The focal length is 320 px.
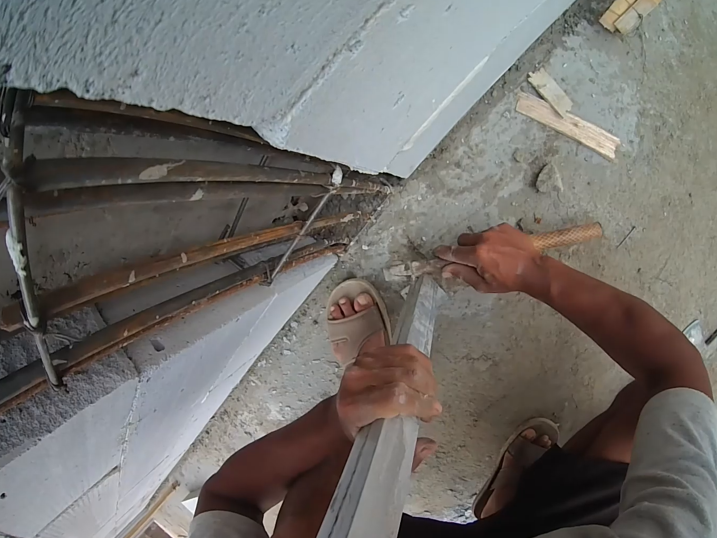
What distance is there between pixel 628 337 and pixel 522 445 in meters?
0.373

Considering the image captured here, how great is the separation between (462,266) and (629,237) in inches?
12.60

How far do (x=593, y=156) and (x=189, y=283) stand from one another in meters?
0.584

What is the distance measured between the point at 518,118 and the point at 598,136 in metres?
0.141

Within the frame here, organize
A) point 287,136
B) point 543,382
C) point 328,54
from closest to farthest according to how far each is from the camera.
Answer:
point 328,54 < point 287,136 < point 543,382

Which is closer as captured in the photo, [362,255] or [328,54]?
[328,54]

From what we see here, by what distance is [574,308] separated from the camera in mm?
310

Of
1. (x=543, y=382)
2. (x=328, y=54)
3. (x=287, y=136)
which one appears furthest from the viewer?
(x=543, y=382)

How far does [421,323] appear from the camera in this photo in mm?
376

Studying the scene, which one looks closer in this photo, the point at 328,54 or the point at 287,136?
the point at 328,54

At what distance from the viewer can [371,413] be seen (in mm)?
229

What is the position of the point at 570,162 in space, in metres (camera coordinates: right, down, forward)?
(0.335, -0.170, 0.416)

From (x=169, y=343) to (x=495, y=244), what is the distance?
0.372 metres

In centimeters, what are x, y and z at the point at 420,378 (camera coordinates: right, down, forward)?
(5.0, 8.9, 24.9)

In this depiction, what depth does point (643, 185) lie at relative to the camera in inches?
14.86

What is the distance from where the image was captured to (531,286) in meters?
0.362

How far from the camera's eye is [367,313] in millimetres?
544

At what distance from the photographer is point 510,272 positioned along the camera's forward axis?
0.376 m

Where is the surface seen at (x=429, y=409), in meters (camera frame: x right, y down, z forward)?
(0.055, 0.112, 0.236)

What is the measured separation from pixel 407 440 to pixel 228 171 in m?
0.212

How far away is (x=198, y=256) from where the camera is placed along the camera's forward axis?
0.519 ft

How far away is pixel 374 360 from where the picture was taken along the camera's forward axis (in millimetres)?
271

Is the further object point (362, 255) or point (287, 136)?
point (362, 255)
